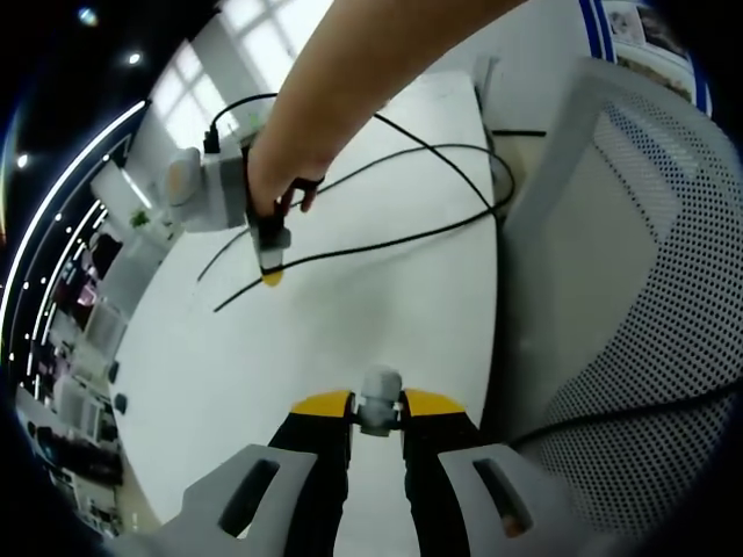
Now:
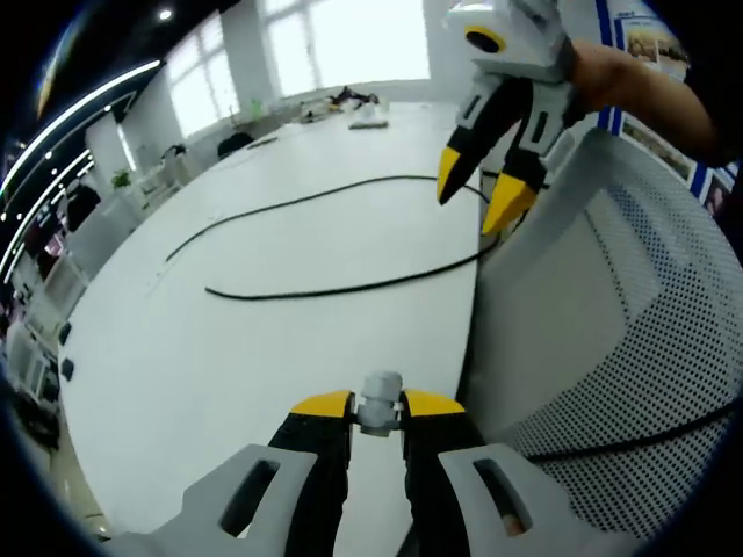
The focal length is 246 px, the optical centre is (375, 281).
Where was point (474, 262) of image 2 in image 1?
[491, 216]
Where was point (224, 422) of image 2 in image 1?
[271, 418]
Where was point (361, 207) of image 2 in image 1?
[374, 187]
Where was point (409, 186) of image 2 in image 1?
[417, 158]
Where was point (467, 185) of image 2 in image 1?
[474, 145]
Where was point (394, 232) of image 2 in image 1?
[409, 205]
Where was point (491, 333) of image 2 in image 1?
[521, 288]
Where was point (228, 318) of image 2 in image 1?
[263, 319]
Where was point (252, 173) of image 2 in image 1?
hidden
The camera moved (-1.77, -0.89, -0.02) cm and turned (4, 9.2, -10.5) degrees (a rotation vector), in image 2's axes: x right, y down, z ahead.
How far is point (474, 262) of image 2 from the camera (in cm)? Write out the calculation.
Match in image 1: (491, 216)
Lens distortion: too large to triangulate
Depth: about 31.5 cm
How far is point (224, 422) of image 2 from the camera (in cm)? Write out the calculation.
Match in image 1: (271, 418)
Lens distortion: too large to triangulate
Depth: about 19.5 cm
